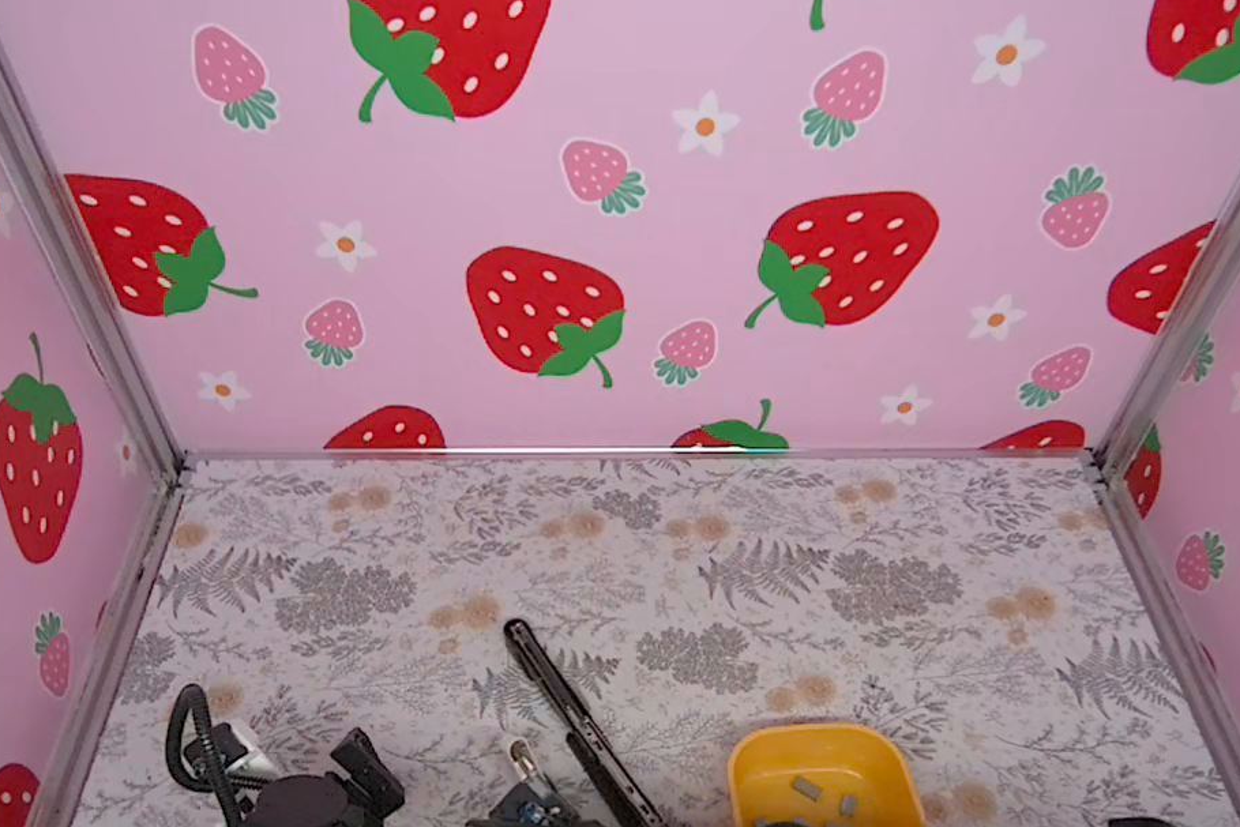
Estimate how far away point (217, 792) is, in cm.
60.5
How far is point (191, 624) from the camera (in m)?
1.081
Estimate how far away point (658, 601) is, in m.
1.105
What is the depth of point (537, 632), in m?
1.072
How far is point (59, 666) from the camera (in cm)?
103.9
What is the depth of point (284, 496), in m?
1.203
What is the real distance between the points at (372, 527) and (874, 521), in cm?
59.3
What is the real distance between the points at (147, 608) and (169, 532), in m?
0.115
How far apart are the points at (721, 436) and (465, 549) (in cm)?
37.0
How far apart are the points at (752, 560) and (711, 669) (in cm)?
15.7
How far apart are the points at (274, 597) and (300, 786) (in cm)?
49.0
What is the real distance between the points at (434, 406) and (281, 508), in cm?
22.1
